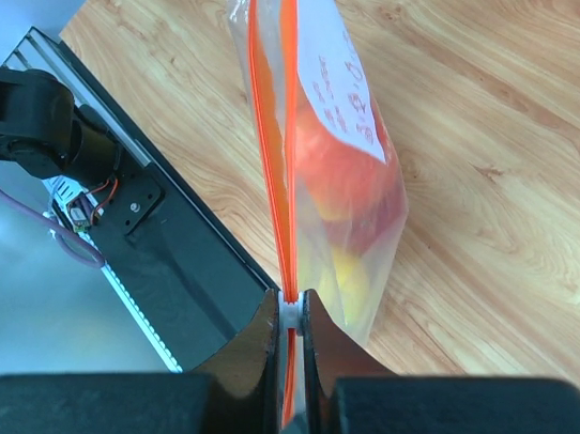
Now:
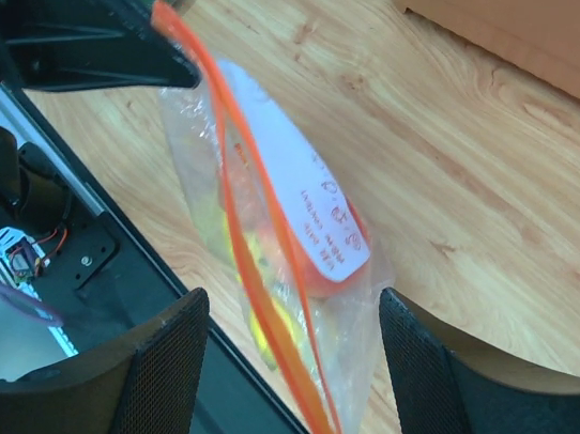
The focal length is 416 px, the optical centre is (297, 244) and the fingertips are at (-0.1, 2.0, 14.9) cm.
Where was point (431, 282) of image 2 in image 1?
[476, 209]
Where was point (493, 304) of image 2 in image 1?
[546, 227]
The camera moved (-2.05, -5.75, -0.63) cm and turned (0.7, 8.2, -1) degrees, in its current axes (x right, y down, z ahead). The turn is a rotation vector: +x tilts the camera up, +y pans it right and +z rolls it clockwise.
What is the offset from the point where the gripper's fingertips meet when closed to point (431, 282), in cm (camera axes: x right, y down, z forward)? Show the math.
Same point in image 1: (476, 209)
Lens distortion: small
With the camera's turn undone = (476, 209) rotated by (-0.7, -8.2, 1) degrees = (409, 218)
Parallax in y = 218 - 282 = -64 px
Pixels from centre = 218 - 244 = -26 px
Depth = (focal length * move down - pixels from centre * move ahead) / parallax = (416 * (-5.75) - (-26) * (-0.63)) / (-64) = (-2392 - 16.38) / (-64) = -2408.38 / (-64) = 37.6 cm
Right of the camera ≈ 12.3 cm
Down from the camera ≈ 3.5 cm
Offset = (right, down, depth) - fingertips = (12.3, 3.5, 37.6) - (-0.1, 2.0, 14.9) = (12.4, 1.5, 22.7) cm
Between the fingers? no
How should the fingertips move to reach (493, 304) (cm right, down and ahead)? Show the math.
Same point in image 1: (546, 227)
Lens distortion: small
With the camera's turn undone = (546, 227) rotated by (-0.7, -8.2, 1) degrees = (471, 237)
Parallax in y = 237 - 304 = -67 px
Pixels from centre = 237 - 244 = -7 px
Depth = (focal length * move down - pixels from centre * move ahead) / parallax = (416 * (-5.75) - (-7) * (-0.63)) / (-67) = (-2392 - 4.41) / (-67) = -2396.41 / (-67) = 35.8 cm
Right of the camera ≈ 17.0 cm
Down from the camera ≈ 5.2 cm
Offset = (right, down, depth) - fingertips = (17.0, 5.2, 35.8) - (-0.1, 2.0, 14.9) = (17.1, 3.2, 20.9) cm
Between the fingers? no
